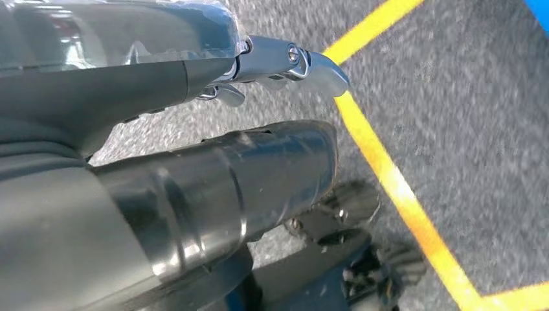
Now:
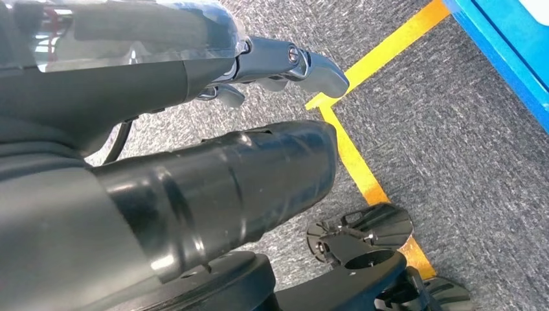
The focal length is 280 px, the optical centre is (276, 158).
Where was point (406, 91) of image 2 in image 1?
[415, 51]
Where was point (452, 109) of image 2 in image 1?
[461, 71]
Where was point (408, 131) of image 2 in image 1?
[415, 93]
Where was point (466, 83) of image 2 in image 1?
[478, 45]
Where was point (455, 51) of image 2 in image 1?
[469, 10]
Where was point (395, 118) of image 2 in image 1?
[402, 80]
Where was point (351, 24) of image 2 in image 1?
out of view
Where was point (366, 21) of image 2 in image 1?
out of view
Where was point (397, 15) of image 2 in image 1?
out of view
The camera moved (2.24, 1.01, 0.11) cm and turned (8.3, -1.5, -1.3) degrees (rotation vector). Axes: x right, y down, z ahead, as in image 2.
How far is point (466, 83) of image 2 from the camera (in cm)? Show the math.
Match in image 1: (478, 45)
Lens distortion: small
With the camera's turn undone = (478, 45) rotated by (-8.3, 1.5, 1.3) degrees = (482, 93)
Parallax in x = 482 − 466 = 16 px
Pixels from centre = 482 − 276 = 206 px
Depth = (focal length × move right − pixels from centre × move ahead) / parallax = (280 × 2.24 − 206 × 0.11) / 16 = (627.2 − 22.66) / 16 = 604.54 / 16 = 37.8 cm
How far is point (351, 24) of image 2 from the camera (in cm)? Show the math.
Match in image 1: out of view, so can't triangulate
Estimated depth ≈ 44.3 cm
